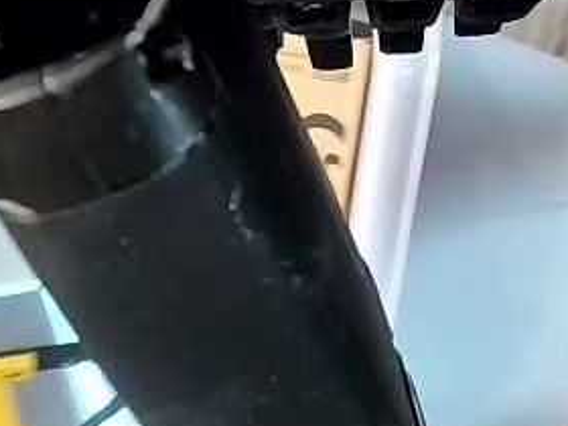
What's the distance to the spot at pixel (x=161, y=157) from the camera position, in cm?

6.6

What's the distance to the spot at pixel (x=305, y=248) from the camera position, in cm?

7.8

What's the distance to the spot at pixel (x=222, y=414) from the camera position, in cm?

8.2

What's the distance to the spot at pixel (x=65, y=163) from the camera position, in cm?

6.5

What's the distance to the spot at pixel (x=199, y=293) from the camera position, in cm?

7.4

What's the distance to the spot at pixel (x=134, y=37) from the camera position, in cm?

6.2

